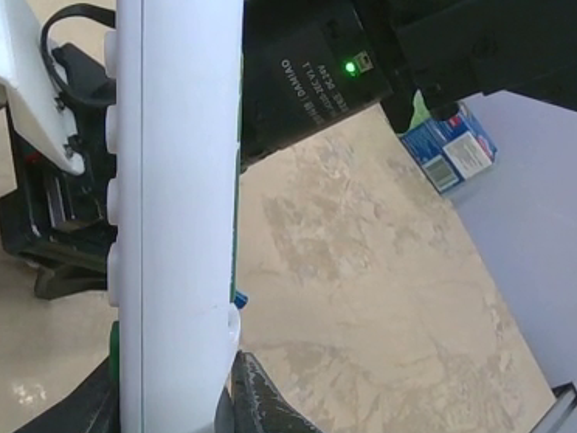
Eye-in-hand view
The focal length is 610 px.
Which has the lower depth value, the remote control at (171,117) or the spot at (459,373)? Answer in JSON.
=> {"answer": "remote control at (171,117)"}
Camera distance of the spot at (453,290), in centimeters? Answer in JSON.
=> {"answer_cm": 68.9}
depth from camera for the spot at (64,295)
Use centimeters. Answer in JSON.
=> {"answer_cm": 30.6}
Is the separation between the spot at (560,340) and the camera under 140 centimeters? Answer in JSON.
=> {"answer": true}
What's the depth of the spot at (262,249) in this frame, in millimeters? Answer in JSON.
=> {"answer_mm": 473}
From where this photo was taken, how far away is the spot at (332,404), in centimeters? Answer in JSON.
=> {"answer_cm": 44.4}
